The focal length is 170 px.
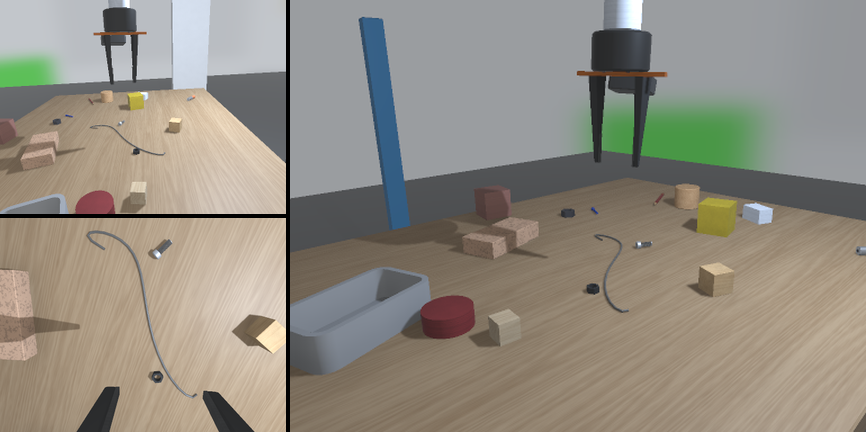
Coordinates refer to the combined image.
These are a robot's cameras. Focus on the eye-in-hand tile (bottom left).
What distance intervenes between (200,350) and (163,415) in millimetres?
129

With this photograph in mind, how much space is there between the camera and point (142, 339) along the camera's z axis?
0.881ft

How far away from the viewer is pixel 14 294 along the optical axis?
0.237 m

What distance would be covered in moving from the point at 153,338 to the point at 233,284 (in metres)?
0.136

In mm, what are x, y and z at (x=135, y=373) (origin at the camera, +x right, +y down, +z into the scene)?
(-11, 78, 281)

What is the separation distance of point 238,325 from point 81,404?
28.5cm

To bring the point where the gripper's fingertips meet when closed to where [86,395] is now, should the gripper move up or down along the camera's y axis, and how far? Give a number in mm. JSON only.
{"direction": "down", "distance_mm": 80}

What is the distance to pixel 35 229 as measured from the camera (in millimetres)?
245

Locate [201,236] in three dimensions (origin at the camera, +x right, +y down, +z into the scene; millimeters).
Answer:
(79, -118, 232)

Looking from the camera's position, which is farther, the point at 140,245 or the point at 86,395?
the point at 86,395

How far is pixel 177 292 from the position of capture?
25.0cm

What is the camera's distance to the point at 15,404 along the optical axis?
31.1 centimetres

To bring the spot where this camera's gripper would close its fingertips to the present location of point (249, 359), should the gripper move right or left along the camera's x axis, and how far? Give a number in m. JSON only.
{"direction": "right", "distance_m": 0.150}

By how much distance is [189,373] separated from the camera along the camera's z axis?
0.901ft

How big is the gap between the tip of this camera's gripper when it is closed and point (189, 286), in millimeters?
180

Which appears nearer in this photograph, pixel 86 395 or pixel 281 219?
pixel 281 219

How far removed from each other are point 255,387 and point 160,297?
0.670 ft

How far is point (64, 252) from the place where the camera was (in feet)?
0.817

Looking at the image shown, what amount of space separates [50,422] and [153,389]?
7.88 inches

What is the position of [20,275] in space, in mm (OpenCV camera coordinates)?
(-171, -69, 243)

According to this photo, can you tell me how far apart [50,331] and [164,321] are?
7.08 inches

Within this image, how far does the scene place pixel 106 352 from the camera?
0.910 ft

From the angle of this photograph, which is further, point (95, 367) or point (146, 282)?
point (95, 367)

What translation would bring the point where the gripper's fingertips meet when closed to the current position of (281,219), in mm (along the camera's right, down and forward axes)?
(166, -175, 116)

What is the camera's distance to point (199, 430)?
296 mm
